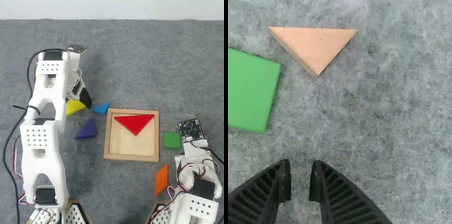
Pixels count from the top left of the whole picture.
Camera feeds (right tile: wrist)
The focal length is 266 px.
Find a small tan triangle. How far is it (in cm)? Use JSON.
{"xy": [314, 46], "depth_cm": 13.3}
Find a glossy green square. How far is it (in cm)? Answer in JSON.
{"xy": [235, 87], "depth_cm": 12.0}
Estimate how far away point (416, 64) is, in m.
0.16
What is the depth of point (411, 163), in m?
0.15
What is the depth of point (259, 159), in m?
0.13
